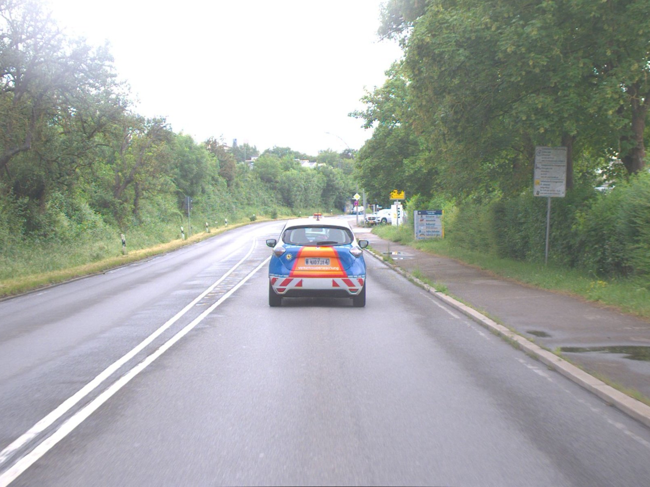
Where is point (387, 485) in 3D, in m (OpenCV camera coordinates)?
(0.35, 1.34, 7.73)

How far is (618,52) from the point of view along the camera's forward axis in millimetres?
29682

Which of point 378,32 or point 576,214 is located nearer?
point 576,214

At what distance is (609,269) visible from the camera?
96.2 ft

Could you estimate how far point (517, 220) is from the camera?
43.0m

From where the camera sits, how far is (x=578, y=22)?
33065 millimetres

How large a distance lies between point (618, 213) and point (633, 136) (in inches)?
170

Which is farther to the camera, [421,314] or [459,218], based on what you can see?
[459,218]

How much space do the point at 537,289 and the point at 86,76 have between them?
2415 centimetres

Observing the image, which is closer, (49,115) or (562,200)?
(562,200)

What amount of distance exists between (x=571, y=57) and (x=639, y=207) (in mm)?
5167

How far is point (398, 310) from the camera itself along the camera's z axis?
22565mm

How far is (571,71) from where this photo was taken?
97.0 feet

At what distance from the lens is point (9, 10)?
44139 mm

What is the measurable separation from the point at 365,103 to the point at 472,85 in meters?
43.0

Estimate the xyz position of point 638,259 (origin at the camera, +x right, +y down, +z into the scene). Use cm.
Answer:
(633, 32, 2814)

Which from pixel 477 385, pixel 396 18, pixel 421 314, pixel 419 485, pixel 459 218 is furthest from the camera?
pixel 459 218

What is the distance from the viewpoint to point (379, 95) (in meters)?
73.8

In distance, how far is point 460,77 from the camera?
1241 inches

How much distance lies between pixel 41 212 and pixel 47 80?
9.34 meters

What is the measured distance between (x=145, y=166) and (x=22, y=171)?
952 inches

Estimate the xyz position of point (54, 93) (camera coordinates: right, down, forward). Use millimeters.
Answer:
(-8563, -4719, 44029)

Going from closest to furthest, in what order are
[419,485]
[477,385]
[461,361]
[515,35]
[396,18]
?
[419,485] → [477,385] → [461,361] → [515,35] → [396,18]
